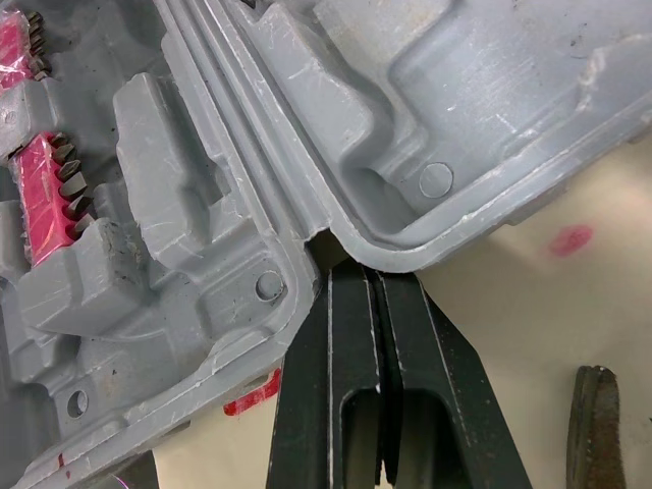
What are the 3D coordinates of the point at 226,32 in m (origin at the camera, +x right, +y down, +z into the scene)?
(-0.029, -0.061, 0.112)

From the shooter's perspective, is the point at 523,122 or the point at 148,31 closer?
the point at 523,122

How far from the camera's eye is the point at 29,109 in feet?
0.470

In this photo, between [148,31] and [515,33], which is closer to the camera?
[515,33]

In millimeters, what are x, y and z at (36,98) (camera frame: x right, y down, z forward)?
(-108, -55, 147)

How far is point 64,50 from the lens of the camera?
175 mm

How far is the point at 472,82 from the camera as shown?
9.3 cm

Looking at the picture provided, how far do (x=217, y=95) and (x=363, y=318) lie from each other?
2.96 inches

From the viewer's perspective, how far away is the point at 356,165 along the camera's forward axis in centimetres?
9.3

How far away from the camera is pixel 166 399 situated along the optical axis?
9.0 cm

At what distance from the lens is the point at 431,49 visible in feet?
0.319

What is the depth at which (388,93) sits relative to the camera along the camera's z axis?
0.327 ft

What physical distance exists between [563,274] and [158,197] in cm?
10.5

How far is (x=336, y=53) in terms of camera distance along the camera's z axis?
106mm

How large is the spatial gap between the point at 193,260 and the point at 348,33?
0.075 meters

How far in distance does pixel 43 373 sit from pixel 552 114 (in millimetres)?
161

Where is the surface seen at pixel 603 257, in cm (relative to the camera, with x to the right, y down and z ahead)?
(6.0, 0.2, 8.6)

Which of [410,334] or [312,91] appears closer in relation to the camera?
[410,334]

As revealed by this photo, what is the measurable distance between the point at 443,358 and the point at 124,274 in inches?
3.69

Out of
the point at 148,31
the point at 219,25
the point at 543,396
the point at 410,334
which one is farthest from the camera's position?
the point at 148,31

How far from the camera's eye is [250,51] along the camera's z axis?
0.347ft

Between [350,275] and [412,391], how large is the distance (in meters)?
0.030

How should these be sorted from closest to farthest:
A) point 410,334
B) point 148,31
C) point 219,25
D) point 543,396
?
point 410,334 < point 543,396 < point 219,25 < point 148,31
